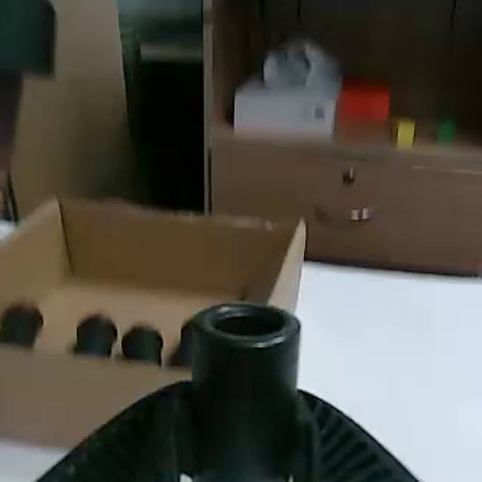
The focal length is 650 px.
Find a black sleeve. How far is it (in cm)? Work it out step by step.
Position in the image: (243, 397)
Endpoints: (195, 409), (298, 413)
Span in the image = sqrt((298 - 195)^2 + (413 - 409)^2) = 103 px
Physical span ≈ 2.0 cm
Depth = focal length * physical span / span in the image = 650 * 2.0 / 103 = 12.6 cm
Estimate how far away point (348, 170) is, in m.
1.183
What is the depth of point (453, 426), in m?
0.306
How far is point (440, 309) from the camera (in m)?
0.406
